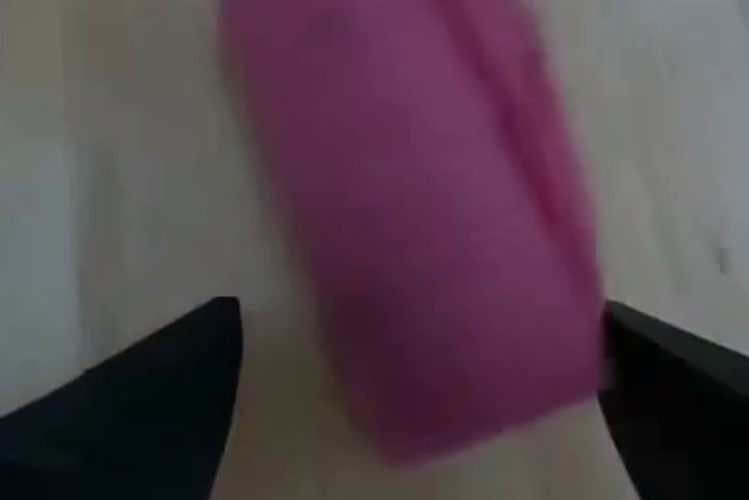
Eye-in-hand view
> Give the fingertip-relative position of the roll located at 405,194, gripper frame. Answer in cm. Roughly is fine.
Left by 0 centimetres / up by 2 centimetres / back by 0 centimetres
